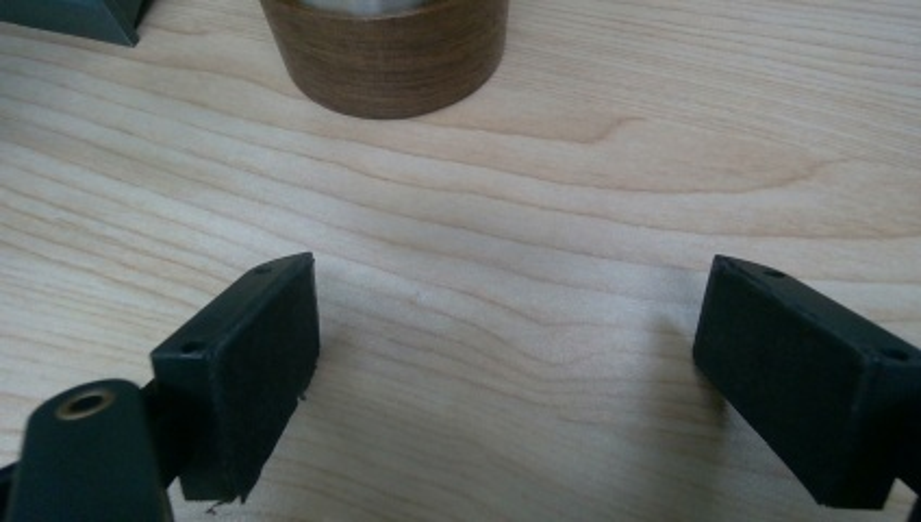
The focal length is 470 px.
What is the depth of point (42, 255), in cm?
11.5
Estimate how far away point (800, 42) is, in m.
0.147
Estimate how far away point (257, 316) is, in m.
0.067
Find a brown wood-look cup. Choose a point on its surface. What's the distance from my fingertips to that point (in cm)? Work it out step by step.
Where the fingertips would meet: at (497, 288), depth ~ 11.2 cm
Brown wood-look cup: at (381, 66), depth ~ 11.7 cm
Forward = object depth - fingertip depth = 11.7 - 11.2 = 0.5 cm
Right of the fingertips ~ -2.8 cm
Down from the fingertips ~ -5.5 cm
Total distance = sqrt(forward**2 + right**2 + down**2) = sqrt(0.5**2 + (-2.8)**2 + (-5.5)**2) = 6.2 cm
